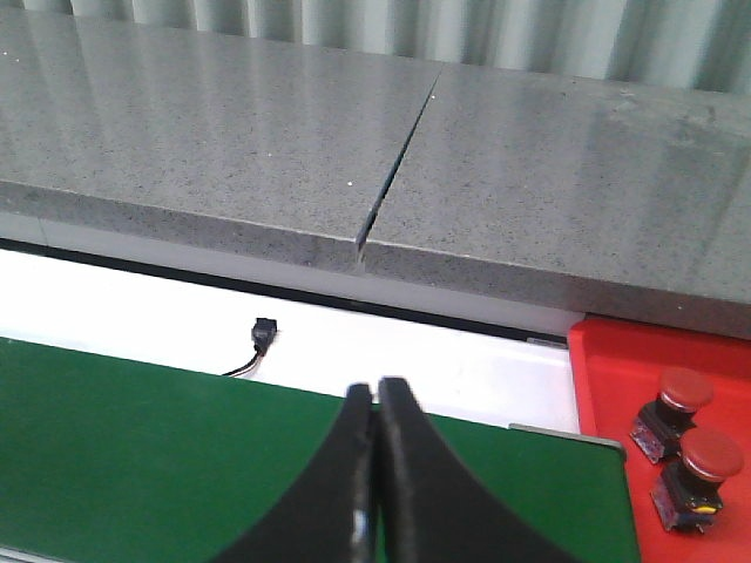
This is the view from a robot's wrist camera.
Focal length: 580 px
Q1. Left or right of the claw is the red button @ (x=712, y=456)?
A1. Right.

Q2. Along the gripper's pointing direction, how far is the fingertip plane from the red button @ (x=712, y=456) in m?
A2. 0.222 m.

